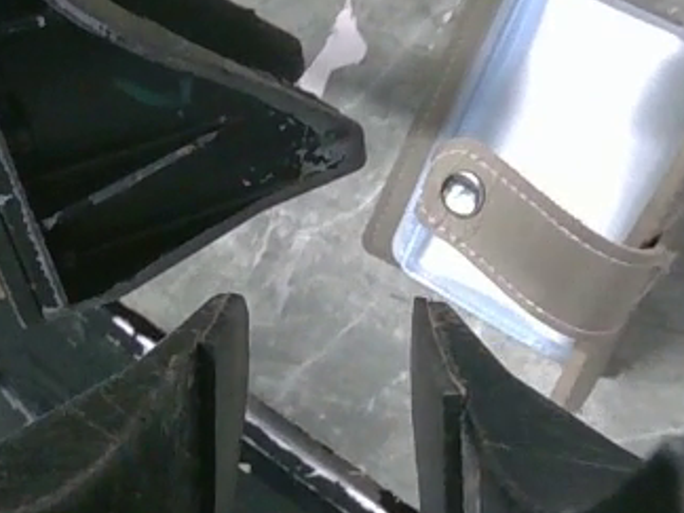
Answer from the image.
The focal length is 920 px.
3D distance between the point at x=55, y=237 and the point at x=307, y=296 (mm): 141
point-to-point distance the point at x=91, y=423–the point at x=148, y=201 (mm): 110
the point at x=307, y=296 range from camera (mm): 321
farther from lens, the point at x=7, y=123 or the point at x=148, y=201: point at x=148, y=201
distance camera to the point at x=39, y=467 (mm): 83
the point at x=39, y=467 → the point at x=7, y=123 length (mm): 104
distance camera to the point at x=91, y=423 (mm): 95
